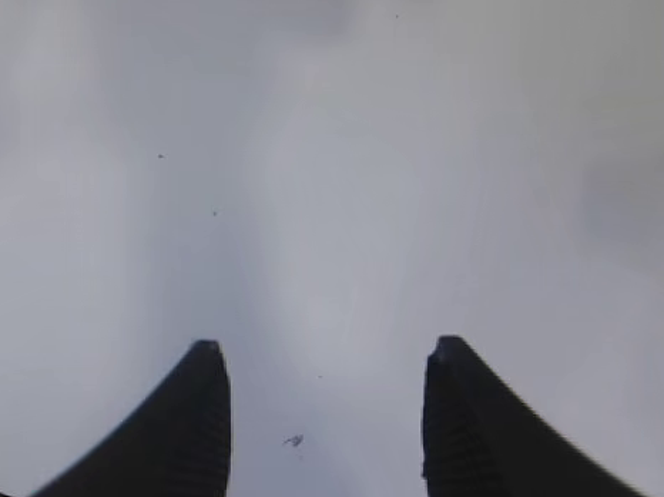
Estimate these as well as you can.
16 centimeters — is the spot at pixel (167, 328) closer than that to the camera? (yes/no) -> no
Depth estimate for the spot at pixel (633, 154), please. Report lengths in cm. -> 31.6 centimeters
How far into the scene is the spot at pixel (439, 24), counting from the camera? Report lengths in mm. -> 296 millimeters
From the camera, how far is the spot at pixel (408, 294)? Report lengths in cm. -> 31.8 centimeters
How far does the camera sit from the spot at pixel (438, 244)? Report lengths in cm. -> 31.5 centimeters
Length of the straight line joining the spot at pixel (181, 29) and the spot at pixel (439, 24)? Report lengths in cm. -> 10.9 centimeters
